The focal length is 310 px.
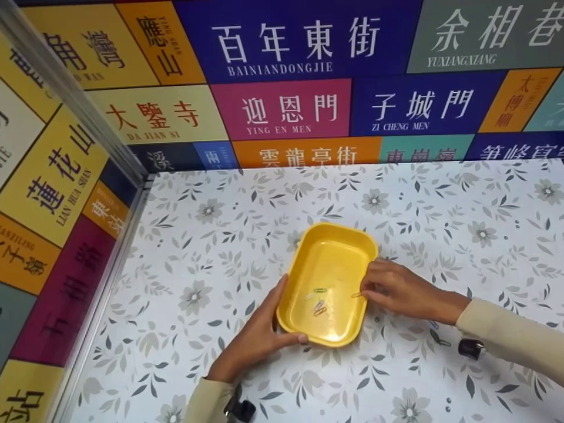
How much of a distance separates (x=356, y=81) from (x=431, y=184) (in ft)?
1.09

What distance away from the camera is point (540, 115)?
66.6 cm

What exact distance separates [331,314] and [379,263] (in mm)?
160

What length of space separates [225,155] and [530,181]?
800 millimetres

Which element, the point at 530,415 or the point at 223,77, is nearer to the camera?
the point at 530,415

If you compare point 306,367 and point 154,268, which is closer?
point 306,367

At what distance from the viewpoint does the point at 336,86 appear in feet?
2.17

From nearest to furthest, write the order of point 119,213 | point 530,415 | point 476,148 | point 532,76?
1. point 530,415
2. point 532,76
3. point 476,148
4. point 119,213

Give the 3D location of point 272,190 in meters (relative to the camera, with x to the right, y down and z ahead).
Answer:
(-0.025, -0.056, 0.830)

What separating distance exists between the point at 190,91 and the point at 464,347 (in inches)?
28.65

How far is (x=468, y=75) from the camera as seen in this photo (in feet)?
2.01

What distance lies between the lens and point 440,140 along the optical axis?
0.76 meters

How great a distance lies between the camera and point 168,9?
553 mm

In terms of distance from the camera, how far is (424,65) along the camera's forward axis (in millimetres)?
597

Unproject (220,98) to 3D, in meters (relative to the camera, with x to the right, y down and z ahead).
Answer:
(-0.138, -0.254, 0.720)

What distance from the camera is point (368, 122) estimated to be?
732mm

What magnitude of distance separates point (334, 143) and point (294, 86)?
19.1 cm

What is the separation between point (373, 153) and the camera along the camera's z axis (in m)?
0.81

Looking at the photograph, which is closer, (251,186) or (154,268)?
(154,268)

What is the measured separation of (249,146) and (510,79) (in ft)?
2.01

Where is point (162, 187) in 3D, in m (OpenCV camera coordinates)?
(-0.329, -0.066, 0.894)

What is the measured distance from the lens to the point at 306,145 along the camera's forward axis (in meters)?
0.82

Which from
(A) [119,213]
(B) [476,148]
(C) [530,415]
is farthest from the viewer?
(A) [119,213]
